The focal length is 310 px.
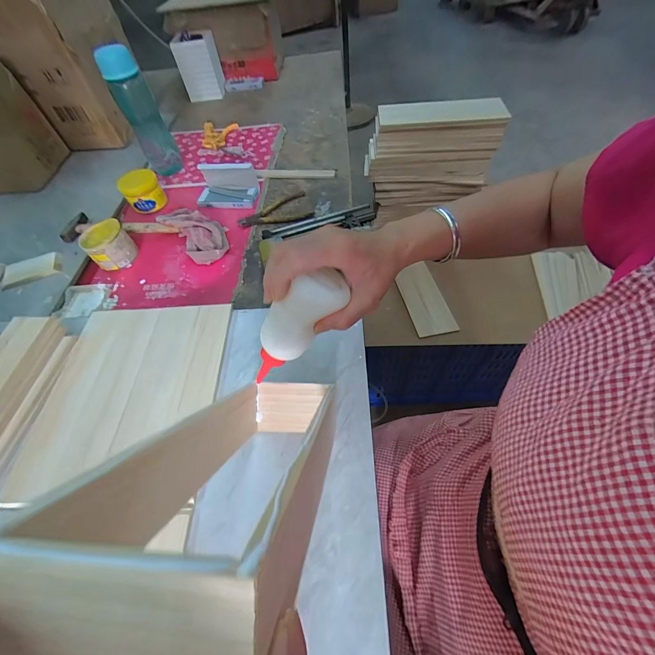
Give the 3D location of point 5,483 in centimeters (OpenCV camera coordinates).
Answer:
(-37.7, 18.2, 36.2)

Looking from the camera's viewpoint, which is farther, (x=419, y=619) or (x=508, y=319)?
(x=508, y=319)

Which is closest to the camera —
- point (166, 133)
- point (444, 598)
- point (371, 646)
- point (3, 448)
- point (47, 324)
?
point (371, 646)

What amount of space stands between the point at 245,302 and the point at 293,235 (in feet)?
0.493

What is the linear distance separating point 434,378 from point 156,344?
74.9cm

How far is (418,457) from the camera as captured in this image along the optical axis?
1.329 ft

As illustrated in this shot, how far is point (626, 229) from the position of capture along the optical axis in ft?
0.758

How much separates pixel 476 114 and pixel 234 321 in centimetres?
78.3

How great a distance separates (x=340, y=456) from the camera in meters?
0.350

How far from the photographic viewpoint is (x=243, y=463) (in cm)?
35.4

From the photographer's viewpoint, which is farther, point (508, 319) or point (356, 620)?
point (508, 319)

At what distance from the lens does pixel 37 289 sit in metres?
0.559

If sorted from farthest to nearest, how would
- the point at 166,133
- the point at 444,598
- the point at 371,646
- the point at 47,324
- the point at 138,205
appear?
the point at 166,133
the point at 138,205
the point at 47,324
the point at 444,598
the point at 371,646

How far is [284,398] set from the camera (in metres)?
0.362

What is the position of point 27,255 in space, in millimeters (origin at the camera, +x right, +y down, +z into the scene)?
(-606, -145, 624)

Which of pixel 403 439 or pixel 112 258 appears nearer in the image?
pixel 403 439

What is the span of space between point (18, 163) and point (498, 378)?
139.8 cm

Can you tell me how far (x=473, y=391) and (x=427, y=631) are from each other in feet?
2.603

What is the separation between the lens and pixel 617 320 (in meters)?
0.161

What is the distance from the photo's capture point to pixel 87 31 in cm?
80.3

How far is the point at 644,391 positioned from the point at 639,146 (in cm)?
20.2

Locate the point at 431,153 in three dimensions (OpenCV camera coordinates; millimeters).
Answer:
(243, -407, 724)

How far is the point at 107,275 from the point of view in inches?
23.55
